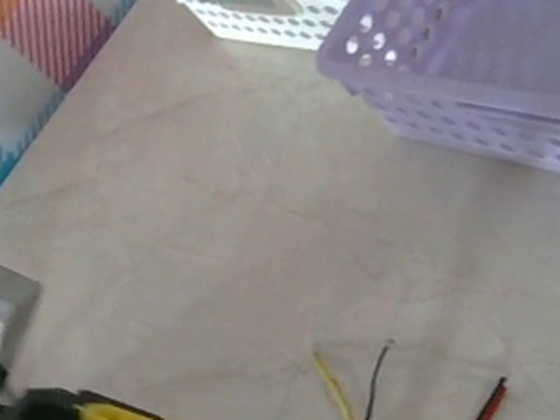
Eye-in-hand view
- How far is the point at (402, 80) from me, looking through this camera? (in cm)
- roughly 39.1 centimeters
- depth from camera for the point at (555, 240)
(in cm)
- roughly 39.5 centimeters
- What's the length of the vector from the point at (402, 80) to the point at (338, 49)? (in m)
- roughly 0.057 meters
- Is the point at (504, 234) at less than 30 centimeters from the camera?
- no
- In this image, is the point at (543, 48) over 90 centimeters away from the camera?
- no
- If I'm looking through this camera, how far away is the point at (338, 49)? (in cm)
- roughly 43.4 centimeters
